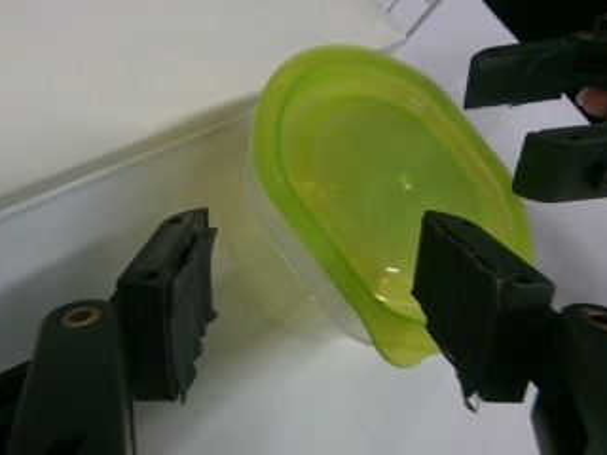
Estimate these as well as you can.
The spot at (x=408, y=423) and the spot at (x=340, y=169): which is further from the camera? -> the spot at (x=408, y=423)
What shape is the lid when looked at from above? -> Rounded, elongated oval
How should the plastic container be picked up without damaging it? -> Grip its sides gently, without squeezing hard
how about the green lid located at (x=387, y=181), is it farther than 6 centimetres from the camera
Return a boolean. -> true
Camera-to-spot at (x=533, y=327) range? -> approximately 7.1 centimetres
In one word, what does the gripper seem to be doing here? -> Grasping
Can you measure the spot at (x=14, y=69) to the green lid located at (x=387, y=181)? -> approximately 12.8 centimetres
